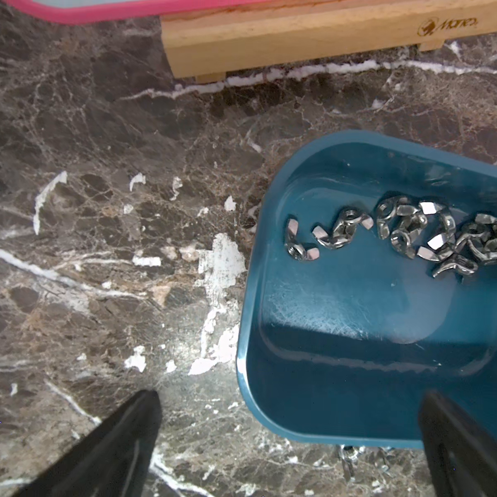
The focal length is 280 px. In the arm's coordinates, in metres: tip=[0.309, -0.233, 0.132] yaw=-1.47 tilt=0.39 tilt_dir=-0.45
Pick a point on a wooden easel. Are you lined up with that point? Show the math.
Wooden easel: pixel (331, 34)
Going straight down, the gripper lands at: (256, 300)
Error right in the image ≈ 0.033 m
Error up in the image ≈ 0.141 m
Image right, in the arm's axes = (cos(yaw), sin(yaw)) = (cos(-1.47), sin(-1.47)) = (0.101, -0.995)
Image up, in the arm's axes = (-sin(yaw), cos(yaw)) = (0.995, 0.101)
Move = error right * image right + error up * image up = 0.033 * (0.101, -0.995) + 0.141 * (0.995, 0.101) = (0.144, -0.019) m
New position = tip + move = (0.309, -0.233) + (0.144, -0.019) = (0.453, -0.252) m
Distance to move = sqrt(0.144^2 + (-0.019)^2) = 0.145 m
Lined up (within 0.02 m)? 0.145 >= 0.02, so no
